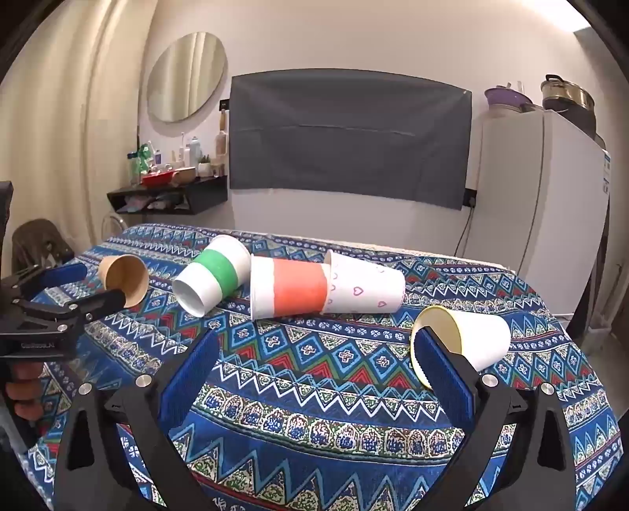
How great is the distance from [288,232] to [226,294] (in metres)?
0.949

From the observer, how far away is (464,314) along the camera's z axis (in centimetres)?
17.5

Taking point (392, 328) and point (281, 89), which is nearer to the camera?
point (392, 328)

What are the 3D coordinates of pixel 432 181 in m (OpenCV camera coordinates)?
(0.543, -0.368, 0.965)

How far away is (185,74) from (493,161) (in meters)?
1.629

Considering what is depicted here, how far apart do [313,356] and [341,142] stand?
97.9 cm

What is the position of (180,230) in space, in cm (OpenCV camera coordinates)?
(-31.1, -7.5, 50.3)

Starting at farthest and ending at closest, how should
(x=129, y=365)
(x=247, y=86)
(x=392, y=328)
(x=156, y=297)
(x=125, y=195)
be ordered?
(x=125, y=195), (x=247, y=86), (x=156, y=297), (x=392, y=328), (x=129, y=365)

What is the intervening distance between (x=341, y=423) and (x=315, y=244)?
1.141ft

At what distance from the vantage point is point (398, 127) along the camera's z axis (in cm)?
89.4

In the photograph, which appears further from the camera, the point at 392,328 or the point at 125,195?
the point at 125,195

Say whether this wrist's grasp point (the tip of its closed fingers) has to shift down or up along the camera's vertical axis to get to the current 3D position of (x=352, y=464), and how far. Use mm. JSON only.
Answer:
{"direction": "down", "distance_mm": 102}

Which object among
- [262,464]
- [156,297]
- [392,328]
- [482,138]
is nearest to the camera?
[262,464]

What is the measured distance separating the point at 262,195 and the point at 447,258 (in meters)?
0.934

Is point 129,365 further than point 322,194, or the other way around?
point 322,194

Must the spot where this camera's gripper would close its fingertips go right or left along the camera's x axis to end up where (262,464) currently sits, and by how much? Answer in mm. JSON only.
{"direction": "left", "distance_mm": 35}

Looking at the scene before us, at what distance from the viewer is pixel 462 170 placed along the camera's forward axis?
0.911 meters

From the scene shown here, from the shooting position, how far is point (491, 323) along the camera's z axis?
176 millimetres

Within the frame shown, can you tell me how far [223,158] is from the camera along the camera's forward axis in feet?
3.556

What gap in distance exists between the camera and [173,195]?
0.979m

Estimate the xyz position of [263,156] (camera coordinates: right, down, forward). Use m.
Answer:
(-0.236, -0.501, 1.053)

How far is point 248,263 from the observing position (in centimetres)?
29.4

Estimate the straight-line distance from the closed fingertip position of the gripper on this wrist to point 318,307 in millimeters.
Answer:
126

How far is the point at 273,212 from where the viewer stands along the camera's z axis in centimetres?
116.9

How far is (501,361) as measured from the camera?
195mm

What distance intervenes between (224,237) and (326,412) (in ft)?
0.769

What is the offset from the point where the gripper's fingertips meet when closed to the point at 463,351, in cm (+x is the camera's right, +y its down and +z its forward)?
(11.1, 3.0, 1.7)
